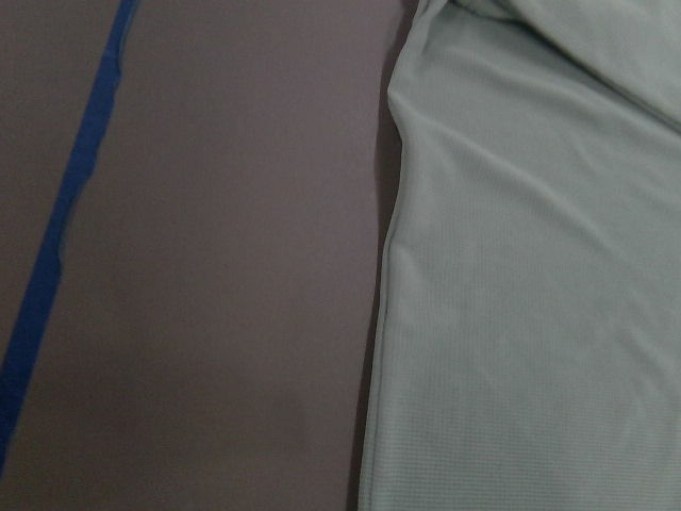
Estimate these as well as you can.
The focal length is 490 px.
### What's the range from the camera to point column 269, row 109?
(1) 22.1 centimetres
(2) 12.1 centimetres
1

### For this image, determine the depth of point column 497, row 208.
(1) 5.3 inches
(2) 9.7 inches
2

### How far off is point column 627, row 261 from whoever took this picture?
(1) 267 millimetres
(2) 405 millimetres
1

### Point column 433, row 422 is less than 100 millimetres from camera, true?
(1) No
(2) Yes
1

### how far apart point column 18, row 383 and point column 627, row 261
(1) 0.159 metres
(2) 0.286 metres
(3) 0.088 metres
2

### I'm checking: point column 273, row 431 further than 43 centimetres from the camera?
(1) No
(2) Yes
1

